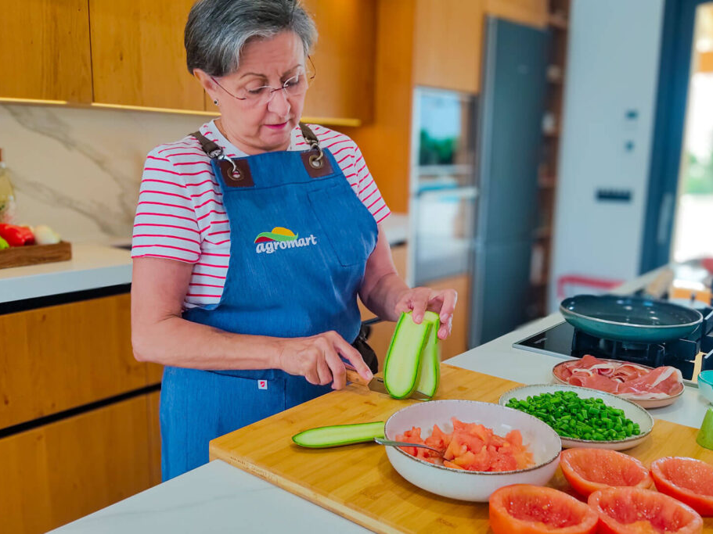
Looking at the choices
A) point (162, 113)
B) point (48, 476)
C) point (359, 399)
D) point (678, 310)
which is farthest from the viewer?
point (162, 113)

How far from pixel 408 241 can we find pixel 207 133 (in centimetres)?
193

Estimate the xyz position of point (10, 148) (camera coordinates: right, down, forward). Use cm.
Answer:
(-125, -43, 235)

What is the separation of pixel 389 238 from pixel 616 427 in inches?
81.3

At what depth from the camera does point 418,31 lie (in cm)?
319

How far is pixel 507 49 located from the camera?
12.3ft

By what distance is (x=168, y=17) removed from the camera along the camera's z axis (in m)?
2.41

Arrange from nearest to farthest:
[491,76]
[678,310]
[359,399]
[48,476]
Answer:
[359,399] < [678,310] < [48,476] < [491,76]

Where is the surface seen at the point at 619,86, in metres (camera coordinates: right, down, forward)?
(1.64, -1.13, 4.17)

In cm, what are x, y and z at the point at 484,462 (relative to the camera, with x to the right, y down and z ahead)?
(15, 23, 78)

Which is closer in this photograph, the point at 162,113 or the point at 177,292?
the point at 177,292

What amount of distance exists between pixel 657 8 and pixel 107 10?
3237 millimetres

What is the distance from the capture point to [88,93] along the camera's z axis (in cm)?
223

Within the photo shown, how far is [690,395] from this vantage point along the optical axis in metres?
1.18

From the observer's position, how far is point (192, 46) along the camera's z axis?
118 cm

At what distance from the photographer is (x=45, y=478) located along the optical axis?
1.88m

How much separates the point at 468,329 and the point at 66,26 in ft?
8.69

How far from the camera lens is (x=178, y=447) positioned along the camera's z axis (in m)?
1.25

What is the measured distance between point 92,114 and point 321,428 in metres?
2.10

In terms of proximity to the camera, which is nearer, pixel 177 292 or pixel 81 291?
pixel 177 292

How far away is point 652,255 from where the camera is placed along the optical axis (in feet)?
13.9

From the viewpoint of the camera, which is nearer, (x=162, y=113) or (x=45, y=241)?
(x=45, y=241)

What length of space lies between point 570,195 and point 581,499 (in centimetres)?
393
